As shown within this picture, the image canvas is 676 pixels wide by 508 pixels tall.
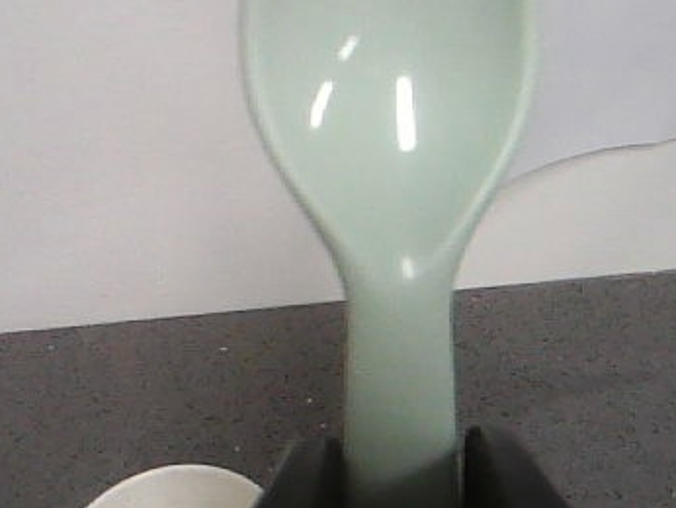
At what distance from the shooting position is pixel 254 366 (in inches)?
24.55

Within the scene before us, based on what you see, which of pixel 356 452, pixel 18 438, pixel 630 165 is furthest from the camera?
pixel 630 165

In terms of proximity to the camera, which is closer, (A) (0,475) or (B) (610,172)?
(A) (0,475)

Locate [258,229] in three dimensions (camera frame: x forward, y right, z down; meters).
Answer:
(0.643, -0.052, -0.016)

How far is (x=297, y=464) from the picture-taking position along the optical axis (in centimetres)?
10.6

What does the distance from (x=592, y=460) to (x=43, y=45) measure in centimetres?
39.1

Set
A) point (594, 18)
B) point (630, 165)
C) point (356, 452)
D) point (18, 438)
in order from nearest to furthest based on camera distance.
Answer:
1. point (356, 452)
2. point (594, 18)
3. point (18, 438)
4. point (630, 165)

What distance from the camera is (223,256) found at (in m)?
0.655

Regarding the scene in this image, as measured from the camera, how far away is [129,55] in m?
0.557

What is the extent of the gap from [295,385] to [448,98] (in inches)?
19.69

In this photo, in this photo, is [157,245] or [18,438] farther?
[157,245]

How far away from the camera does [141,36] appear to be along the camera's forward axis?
55.0cm

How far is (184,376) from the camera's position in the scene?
0.619 m

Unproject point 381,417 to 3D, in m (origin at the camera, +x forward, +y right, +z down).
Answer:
(0.111, 0.005, 0.019)

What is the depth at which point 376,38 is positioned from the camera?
0.405 feet

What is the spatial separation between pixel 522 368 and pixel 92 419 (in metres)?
0.269

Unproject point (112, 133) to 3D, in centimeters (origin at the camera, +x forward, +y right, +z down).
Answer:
(58.8, -13.4, -7.2)

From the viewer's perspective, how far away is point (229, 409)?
0.597 meters

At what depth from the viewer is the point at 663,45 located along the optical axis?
56.4 cm

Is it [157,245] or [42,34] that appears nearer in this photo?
[42,34]

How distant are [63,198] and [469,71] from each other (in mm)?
524

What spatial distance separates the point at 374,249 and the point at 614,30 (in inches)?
18.44

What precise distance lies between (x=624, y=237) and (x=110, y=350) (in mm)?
361
